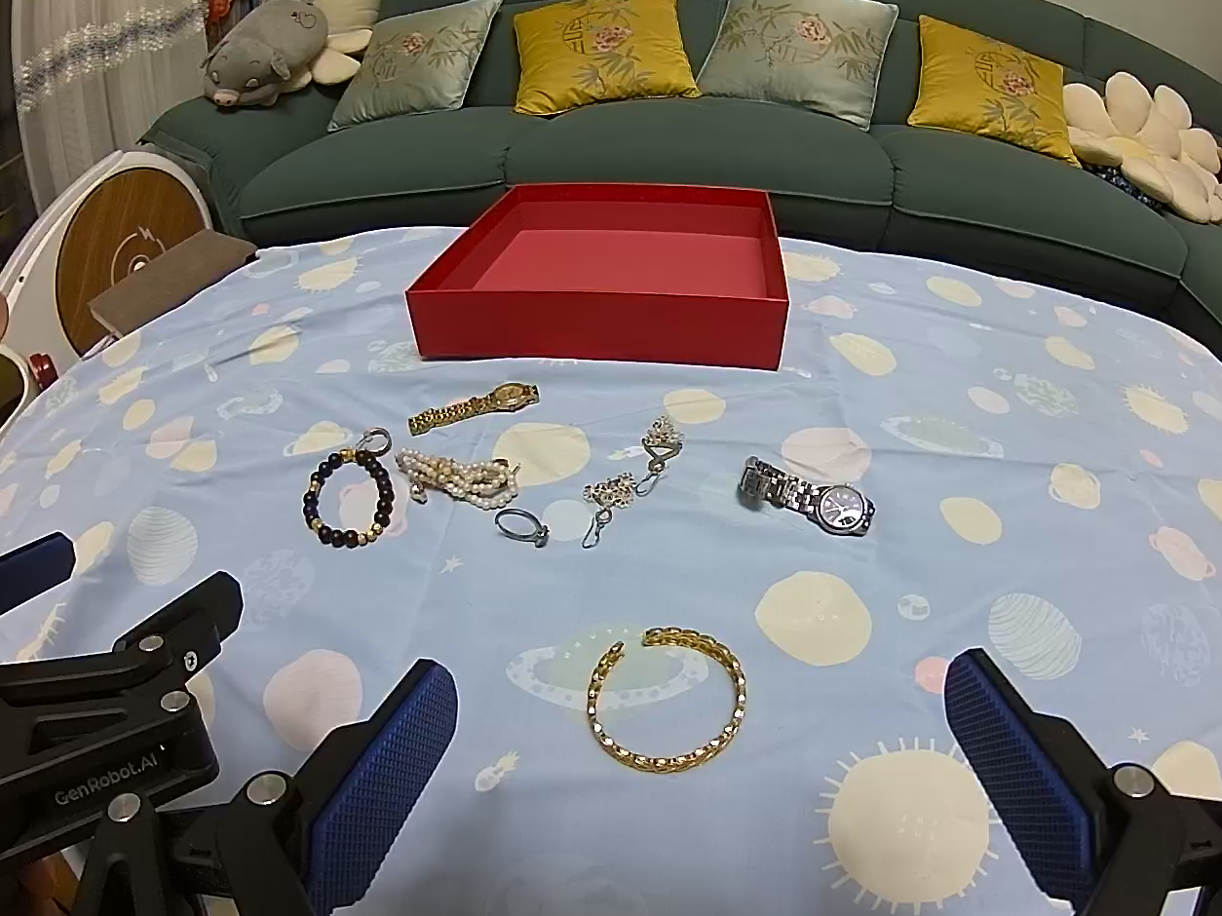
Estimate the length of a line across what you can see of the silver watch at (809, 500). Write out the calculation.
Real size ≈ 6.6 cm
Endpoints: (739, 479), (872, 520)
Size in the image = sqrt((872 - 739)^2 + (520 - 479)^2) = 139 px
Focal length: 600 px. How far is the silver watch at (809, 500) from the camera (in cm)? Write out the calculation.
Depth = focal length * real size / size in the image = 600 * 6.6 / 139 = 28.5 cm
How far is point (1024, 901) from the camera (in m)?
0.145
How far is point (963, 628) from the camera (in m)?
0.232
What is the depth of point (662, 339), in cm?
35.1
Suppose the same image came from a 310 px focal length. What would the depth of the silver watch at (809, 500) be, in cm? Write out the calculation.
Depth = focal length * real size / size in the image = 310 * 6.6 / 139 = 14.7 cm
